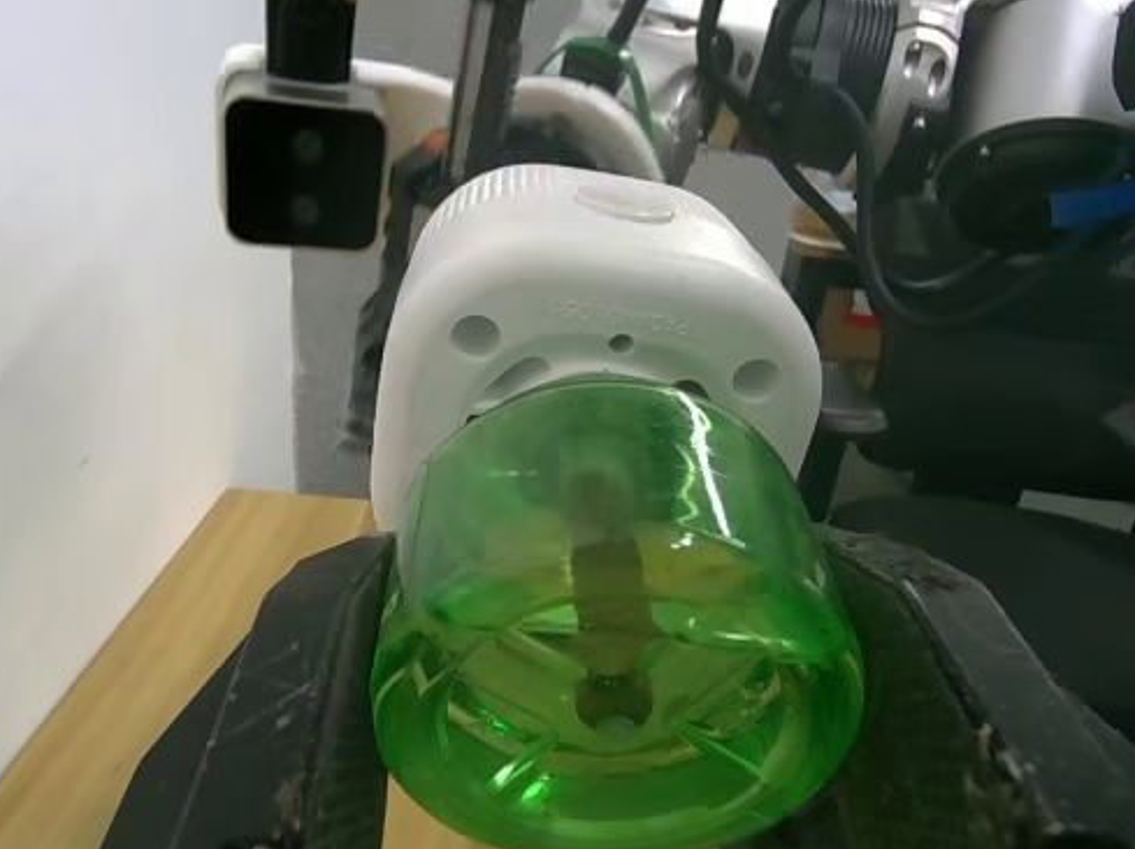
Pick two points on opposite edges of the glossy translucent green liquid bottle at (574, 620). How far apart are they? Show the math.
True span ≈ 3.9 cm
Edge pixels: (384, 620), (846, 620)
Span in pixels = 846 - 384 = 462 px
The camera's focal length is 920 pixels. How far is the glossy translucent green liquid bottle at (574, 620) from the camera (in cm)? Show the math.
Depth = focal length × true span / span in pixels = 920 × 3.9 / 462 = 7.8 cm
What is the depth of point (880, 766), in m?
0.07
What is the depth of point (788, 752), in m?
0.08
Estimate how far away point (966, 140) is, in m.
0.28
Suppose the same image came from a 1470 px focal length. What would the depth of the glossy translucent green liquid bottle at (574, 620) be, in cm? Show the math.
Depth = focal length × true span / span in pixels = 1470 × 3.9 / 462 = 12.4 cm
